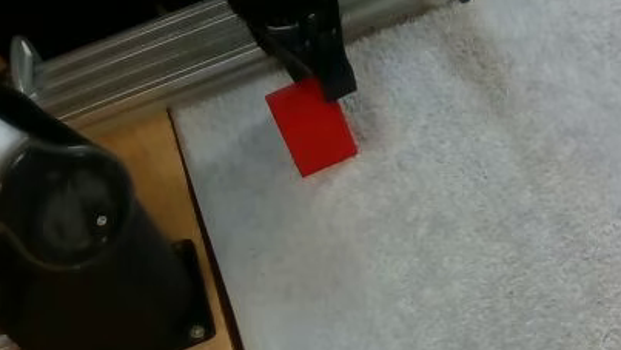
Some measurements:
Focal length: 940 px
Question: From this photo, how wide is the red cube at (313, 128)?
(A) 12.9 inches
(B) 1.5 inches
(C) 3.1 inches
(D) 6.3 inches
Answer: B

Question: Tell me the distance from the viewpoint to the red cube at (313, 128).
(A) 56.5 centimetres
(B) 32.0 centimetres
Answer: A

